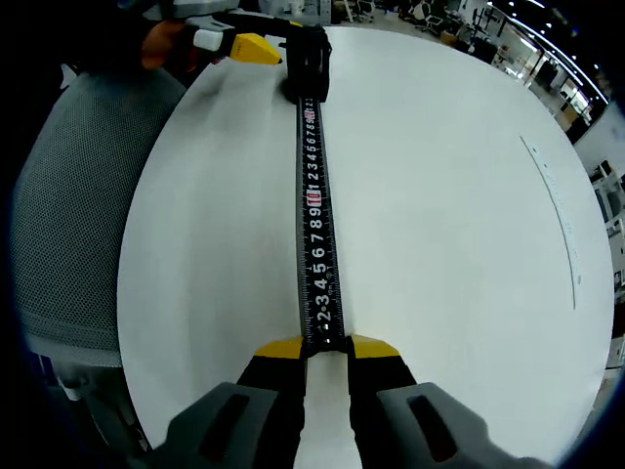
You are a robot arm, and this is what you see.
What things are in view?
A white round table, a black tape measure, a white ruler-like strip, a grey chair, and grippers with yellow tips are in view.
what is distance of pixel [197, 366] to the camera
I need it in metres. Answer in JSON.
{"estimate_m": 0.120}
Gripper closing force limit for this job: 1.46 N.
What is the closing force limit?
1.46 N
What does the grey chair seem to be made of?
It seems to be covered in a woven mesh fabric.
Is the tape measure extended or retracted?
It is extended, with its strip pulled out across the table.
